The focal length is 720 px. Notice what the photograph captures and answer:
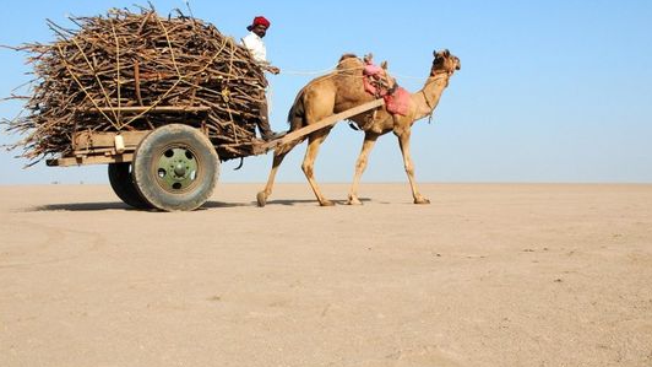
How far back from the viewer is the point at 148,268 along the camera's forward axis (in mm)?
5051

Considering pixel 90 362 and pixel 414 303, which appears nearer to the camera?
pixel 90 362

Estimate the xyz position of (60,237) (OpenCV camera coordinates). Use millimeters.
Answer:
(-2536, 515, 6881)

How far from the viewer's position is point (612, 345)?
3.12m

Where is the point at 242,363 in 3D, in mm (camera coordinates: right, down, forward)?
(-339, 727, 2902)

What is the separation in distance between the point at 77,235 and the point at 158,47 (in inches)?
149

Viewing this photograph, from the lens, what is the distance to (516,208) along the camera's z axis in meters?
11.0

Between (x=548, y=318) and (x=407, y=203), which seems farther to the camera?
(x=407, y=203)

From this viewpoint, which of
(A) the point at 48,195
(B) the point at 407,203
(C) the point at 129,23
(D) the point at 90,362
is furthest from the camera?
(A) the point at 48,195

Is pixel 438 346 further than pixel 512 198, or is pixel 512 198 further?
pixel 512 198

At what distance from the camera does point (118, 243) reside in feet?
20.9

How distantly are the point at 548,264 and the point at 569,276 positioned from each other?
49 cm

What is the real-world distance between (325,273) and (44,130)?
6135mm

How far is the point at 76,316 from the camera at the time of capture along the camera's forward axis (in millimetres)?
3636

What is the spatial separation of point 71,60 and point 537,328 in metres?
7.79

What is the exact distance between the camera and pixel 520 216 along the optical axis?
30.3 feet

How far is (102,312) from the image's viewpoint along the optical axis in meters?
3.71

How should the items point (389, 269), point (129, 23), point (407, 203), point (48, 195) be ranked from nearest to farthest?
point (389, 269) → point (129, 23) → point (407, 203) → point (48, 195)

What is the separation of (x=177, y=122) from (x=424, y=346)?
307 inches

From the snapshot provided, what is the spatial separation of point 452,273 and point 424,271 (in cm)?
19

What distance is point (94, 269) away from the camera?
16.4ft

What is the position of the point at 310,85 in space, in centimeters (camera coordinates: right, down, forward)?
(-24, -157, 1154)

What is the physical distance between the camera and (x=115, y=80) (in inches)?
372
